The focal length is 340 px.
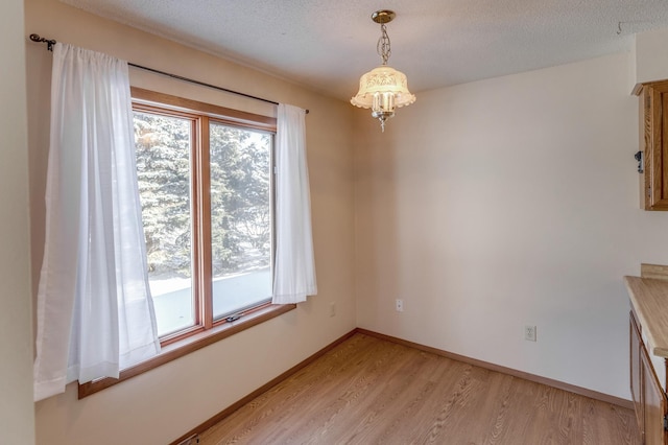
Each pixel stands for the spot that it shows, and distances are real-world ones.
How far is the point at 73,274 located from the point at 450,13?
2.31m

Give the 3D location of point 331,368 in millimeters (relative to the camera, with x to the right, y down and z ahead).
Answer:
(-24, 1322, 3070)

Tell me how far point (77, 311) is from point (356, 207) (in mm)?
2647

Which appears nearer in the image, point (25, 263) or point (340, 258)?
point (25, 263)

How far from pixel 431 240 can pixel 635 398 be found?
1746 mm

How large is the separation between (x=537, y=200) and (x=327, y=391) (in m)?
2.27

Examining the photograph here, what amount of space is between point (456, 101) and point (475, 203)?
0.93 metres

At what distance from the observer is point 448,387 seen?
273cm

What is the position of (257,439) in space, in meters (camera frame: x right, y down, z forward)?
(-0.49, 1.39, 2.17)

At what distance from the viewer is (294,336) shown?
299 centimetres

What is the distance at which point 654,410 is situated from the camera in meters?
1.49

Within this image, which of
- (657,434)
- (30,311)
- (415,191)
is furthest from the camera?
(415,191)

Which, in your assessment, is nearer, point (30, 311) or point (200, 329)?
point (30, 311)

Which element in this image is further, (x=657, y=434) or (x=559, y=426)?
(x=559, y=426)

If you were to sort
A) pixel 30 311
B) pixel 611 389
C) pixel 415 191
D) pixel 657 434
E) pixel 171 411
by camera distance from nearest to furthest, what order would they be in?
pixel 30 311
pixel 657 434
pixel 171 411
pixel 611 389
pixel 415 191

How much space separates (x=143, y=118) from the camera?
2.03 meters

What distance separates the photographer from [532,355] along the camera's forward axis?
2.78 meters

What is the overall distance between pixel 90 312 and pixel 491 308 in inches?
114

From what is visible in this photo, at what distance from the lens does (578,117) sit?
2.51 metres

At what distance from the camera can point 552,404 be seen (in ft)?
8.07

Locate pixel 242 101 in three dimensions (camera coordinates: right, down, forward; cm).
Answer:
(-68, -89, 251)

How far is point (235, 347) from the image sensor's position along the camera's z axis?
96.8 inches

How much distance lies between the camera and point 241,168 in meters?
2.60
